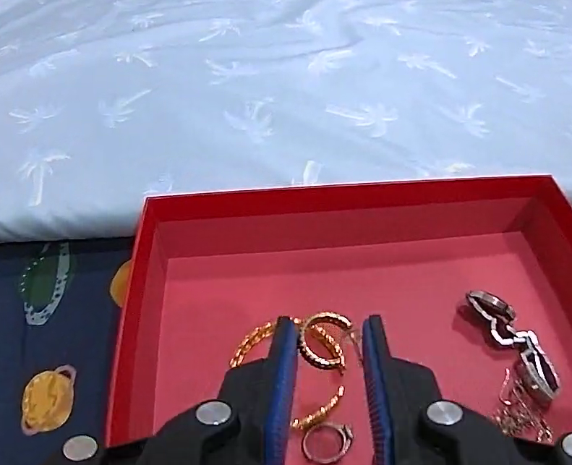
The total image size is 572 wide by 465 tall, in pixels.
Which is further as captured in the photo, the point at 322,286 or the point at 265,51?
the point at 265,51

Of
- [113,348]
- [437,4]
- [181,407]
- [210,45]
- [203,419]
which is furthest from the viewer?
[437,4]

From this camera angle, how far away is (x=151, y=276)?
8.90 inches

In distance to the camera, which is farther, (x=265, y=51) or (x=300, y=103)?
(x=265, y=51)

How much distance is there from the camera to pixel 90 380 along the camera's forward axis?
213mm

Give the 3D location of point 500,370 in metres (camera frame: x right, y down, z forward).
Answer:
(0.111, 0.074, 0.207)

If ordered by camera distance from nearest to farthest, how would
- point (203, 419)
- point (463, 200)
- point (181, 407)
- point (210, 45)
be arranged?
point (203, 419) < point (181, 407) < point (463, 200) < point (210, 45)

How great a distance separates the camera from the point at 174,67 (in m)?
0.355

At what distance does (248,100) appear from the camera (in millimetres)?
319

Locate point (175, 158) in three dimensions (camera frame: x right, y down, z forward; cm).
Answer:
(-7.1, -4.7, 27.6)

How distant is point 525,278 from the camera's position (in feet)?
0.805

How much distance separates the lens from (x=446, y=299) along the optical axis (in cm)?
23.9

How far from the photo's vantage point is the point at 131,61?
36.4cm

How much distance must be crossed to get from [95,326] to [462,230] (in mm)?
229

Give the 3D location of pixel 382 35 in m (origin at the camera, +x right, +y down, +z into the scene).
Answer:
(0.094, -0.198, 0.407)

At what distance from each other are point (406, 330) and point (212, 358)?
103 mm

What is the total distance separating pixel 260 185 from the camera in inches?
10.20

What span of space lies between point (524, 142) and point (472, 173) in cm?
6.9

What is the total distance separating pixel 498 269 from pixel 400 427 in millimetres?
206

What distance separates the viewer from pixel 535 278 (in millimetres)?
245

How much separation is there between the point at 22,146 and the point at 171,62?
14.9cm

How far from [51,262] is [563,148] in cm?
37.8

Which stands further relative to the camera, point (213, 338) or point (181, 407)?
point (213, 338)
